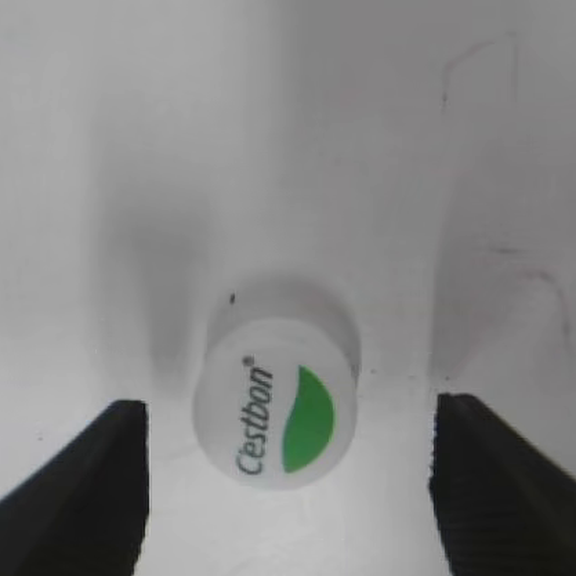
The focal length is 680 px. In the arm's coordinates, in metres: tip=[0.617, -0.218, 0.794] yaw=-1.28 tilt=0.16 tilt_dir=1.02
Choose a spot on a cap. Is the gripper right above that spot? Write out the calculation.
Cap: pixel (275, 395)
Going straight down, the gripper lands at: (294, 435)
Offset right in the image ≈ -0.004 m
Offset up in the image ≈ 0.007 m
Image right, in the arm's axes = (cos(yaw), sin(yaw)) = (cos(-1.28), sin(-1.28)) = (0.287, -0.958)
Image up, in the arm's axes = (-sin(yaw), cos(yaw)) = (0.958, 0.287)
Move = offset right × image right + offset up × image up = -0.004 × (0.287, -0.958) + 0.007 × (0.958, 0.287) = (0.006, 0.006) m
New position = tip + move = (0.617, -0.218) + (0.006, 0.006) = (0.623, -0.212) m
Length of the move = √(0.006² + 0.006²) = 0.008 m
Lined up (within 0.02 m)? 0.008 < 0.02, so yes
